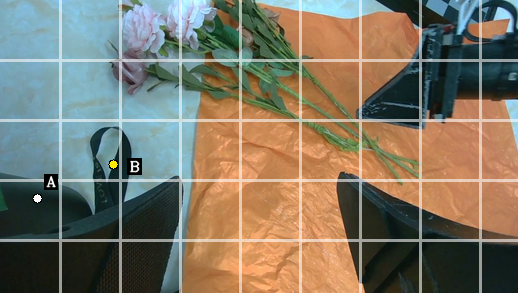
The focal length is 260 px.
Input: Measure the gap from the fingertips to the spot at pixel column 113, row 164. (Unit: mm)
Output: 258 mm
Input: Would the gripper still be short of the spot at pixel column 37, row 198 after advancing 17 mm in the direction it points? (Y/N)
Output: Y
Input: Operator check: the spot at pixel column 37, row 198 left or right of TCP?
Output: left
